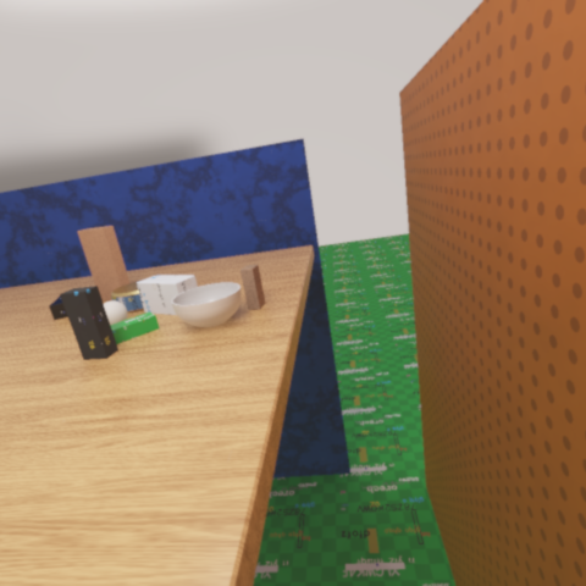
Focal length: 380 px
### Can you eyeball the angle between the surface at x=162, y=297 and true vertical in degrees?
0 deg

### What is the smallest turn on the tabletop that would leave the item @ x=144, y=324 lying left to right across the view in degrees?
38 deg

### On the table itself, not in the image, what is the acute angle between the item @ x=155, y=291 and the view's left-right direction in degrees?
31 deg

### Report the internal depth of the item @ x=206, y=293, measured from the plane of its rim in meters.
0.03 m

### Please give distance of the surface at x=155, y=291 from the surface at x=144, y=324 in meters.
0.08 m

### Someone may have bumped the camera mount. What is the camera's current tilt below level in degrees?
17 deg

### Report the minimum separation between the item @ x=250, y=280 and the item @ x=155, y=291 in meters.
0.09 m

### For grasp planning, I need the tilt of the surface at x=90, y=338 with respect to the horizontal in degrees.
90 deg

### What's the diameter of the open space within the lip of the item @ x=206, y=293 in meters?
0.09 m

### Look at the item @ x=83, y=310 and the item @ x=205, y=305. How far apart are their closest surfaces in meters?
0.08 m

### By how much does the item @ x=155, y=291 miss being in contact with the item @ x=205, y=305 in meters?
0.02 m

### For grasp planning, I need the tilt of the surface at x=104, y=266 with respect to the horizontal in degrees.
90 deg

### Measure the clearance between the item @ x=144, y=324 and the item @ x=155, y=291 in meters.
0.04 m

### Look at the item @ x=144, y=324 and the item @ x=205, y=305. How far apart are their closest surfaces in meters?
0.03 m

